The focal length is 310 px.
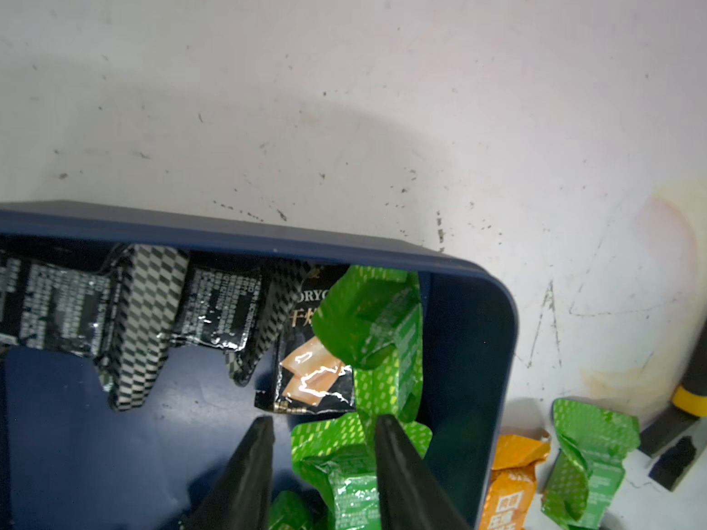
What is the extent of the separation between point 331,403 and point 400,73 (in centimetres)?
14.3

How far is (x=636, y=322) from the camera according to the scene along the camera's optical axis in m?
0.215

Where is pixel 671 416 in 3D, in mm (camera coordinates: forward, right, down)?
(233, 216, 98)

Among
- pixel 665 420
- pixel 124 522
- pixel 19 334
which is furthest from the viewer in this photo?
pixel 665 420

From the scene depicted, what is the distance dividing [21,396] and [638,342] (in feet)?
1.109

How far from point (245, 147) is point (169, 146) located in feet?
0.097

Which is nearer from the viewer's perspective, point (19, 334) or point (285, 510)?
point (19, 334)

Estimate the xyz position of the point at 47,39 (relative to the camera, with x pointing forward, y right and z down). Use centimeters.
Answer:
(9.8, -10.9, -7.5)

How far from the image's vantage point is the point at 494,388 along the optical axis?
11.7cm

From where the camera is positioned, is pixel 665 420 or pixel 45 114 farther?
pixel 665 420

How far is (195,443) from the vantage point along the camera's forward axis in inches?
5.53

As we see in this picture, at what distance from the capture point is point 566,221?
7.17 inches

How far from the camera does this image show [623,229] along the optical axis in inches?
7.69

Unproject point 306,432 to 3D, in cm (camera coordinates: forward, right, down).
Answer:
(14.0, -2.2, 7.2)

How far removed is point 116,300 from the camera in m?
0.101

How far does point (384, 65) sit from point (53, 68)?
128 mm

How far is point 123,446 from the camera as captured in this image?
0.131m

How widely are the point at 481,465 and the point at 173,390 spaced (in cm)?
13.1

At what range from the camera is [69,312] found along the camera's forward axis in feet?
0.318

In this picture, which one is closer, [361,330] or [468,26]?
[361,330]

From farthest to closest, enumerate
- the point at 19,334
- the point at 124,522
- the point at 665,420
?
the point at 665,420
the point at 124,522
the point at 19,334

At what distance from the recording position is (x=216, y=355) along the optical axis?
135 millimetres

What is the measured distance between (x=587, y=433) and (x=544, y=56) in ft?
0.693
